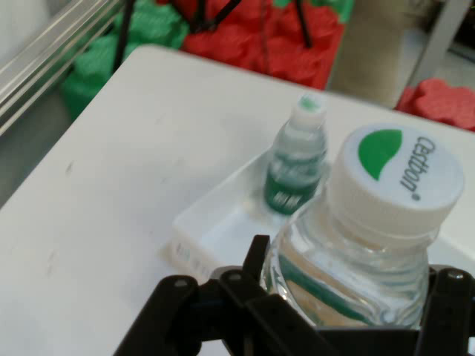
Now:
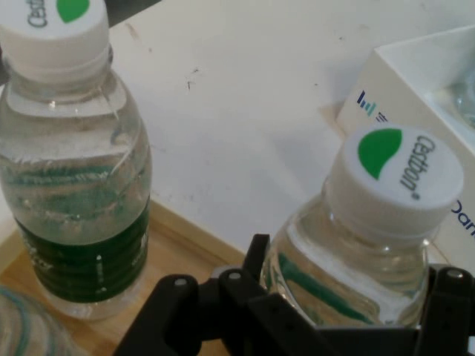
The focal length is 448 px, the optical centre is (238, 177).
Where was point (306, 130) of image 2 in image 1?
[149, 276]
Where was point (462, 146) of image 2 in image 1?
hidden
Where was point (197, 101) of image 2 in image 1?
[55, 286]
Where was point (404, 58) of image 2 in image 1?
[199, 210]
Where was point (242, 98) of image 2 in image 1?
[92, 267]
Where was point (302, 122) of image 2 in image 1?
[145, 270]
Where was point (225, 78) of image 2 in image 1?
[75, 252]
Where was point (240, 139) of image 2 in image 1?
[97, 308]
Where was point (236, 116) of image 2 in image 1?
[90, 287]
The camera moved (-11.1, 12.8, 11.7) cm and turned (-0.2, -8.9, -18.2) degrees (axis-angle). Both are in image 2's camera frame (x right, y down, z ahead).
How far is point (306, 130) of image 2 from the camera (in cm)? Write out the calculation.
Same point in image 1: (149, 276)
Lens distortion: small
With the camera's turn undone = (149, 276) rotated by (0.2, 8.9, 18.2) degrees = (193, 251)
Shift in y = 251 - 130 = 121 px
Pixels from centre = 251 - 177 = 74 px
Depth = (focal length × move down - pixels from centre × move ahead) / shift = (448 × 12.8 - 74 × 11.7) / 121 = (5734.4 - 865.8) / 121 = 4868.6 / 121 = 40.2 cm
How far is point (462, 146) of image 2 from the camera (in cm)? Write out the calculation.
Same point in image 1: hidden, so can't triangulate
Depth ≈ 30.0 cm
